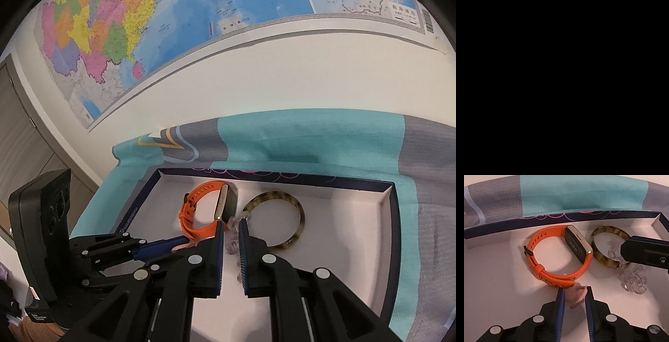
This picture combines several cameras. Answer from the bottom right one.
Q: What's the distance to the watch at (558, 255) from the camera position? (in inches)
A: 6.1
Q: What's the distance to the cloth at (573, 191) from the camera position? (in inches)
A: 8.3
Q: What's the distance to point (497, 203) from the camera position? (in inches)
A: 7.5
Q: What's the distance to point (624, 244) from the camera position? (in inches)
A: 4.4
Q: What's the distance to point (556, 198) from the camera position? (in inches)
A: 8.4
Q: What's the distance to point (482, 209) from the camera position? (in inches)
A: 7.4
